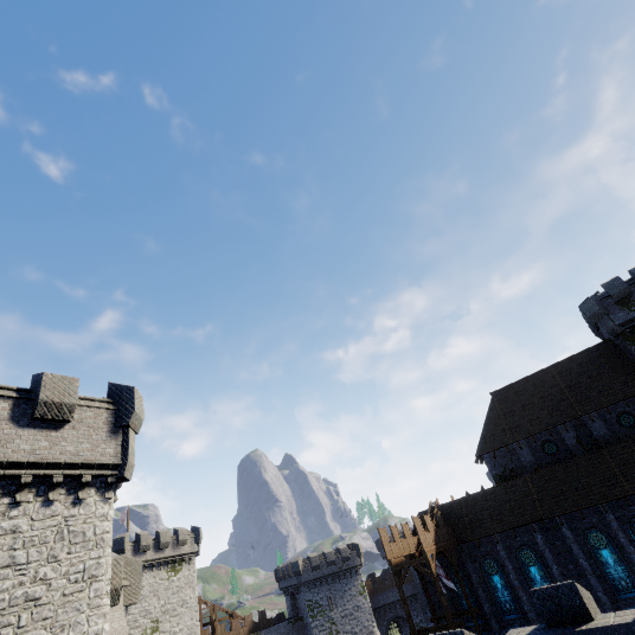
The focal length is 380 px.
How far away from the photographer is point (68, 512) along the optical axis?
45.1ft

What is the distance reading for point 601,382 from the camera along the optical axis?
1292 inches

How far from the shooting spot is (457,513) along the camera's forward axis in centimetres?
3390

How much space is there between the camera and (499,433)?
36.0 m

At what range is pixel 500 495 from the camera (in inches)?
1278

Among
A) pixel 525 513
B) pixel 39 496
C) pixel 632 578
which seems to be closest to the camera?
pixel 39 496

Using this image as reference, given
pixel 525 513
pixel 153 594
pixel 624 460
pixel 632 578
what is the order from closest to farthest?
pixel 632 578
pixel 624 460
pixel 525 513
pixel 153 594

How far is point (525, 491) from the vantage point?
1235 inches

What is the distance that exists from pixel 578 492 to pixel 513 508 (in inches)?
194

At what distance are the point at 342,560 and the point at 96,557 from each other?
53.9 m

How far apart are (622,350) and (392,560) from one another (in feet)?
84.9

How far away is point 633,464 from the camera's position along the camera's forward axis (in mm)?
27607

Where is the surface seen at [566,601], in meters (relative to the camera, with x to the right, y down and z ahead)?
(7.48, 8.53, 11.63)

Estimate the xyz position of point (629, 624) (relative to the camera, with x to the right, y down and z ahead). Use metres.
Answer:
(8.24, 8.13, 10.27)

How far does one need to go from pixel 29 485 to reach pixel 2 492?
71cm

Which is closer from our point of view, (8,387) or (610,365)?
(8,387)

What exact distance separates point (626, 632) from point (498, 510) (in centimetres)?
2376

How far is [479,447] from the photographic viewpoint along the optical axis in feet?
119

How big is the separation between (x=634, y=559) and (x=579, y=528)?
3.14m

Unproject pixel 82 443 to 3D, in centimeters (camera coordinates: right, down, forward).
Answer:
(-941, 505, 1496)

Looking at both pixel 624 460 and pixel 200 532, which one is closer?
pixel 624 460

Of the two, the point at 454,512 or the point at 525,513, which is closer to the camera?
the point at 525,513

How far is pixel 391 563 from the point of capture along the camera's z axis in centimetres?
2839
